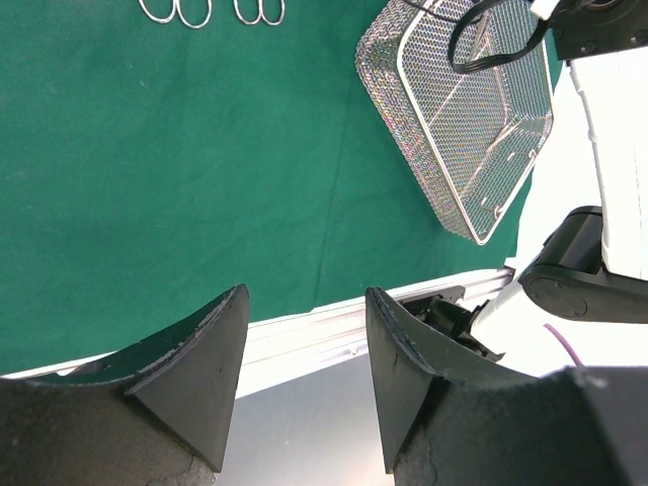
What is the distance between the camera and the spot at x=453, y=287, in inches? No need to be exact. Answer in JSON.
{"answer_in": 28}
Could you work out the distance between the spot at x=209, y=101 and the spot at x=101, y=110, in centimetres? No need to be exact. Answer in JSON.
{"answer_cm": 8}
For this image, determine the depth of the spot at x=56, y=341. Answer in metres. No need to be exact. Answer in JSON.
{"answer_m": 0.31}
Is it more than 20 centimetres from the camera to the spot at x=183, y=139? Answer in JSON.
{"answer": true}
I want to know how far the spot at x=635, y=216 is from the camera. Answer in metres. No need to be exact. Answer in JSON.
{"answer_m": 0.27}
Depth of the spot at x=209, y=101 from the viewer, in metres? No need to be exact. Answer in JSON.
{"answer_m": 0.33}
